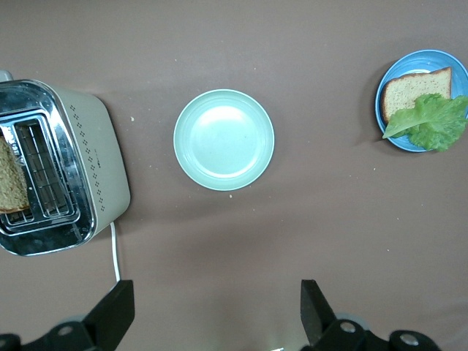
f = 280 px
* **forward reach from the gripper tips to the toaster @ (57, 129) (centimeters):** 23.6
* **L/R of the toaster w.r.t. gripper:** left
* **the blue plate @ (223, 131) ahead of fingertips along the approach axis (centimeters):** 42.0
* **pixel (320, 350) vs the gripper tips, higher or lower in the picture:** lower
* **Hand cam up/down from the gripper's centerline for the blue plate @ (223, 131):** up
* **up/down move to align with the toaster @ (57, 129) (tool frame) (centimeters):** up by 11.0
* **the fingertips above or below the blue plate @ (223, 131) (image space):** below
